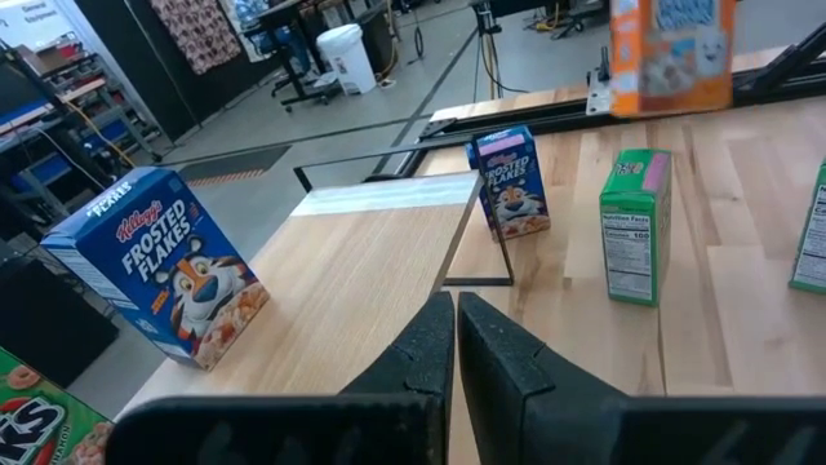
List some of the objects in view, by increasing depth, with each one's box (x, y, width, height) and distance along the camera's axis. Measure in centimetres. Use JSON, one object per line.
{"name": "blue cereal box", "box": [41, 168, 227, 201], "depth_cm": 24.8}
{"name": "green cereal box", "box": [600, 149, 71, 157], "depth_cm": 31.7}
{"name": "orange cereal box", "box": [610, 0, 126, 116], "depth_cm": 32.0}
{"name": "wooden board", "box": [124, 172, 357, 240], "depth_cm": 32.7}
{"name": "wooden board", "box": [448, 98, 378, 297], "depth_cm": 34.5}
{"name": "blue cereal box", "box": [466, 125, 84, 114], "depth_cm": 45.1}
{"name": "wooden board", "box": [431, 46, 354, 74], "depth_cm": 64.3}
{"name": "white bucket", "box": [316, 25, 61, 69], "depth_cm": 380.8}

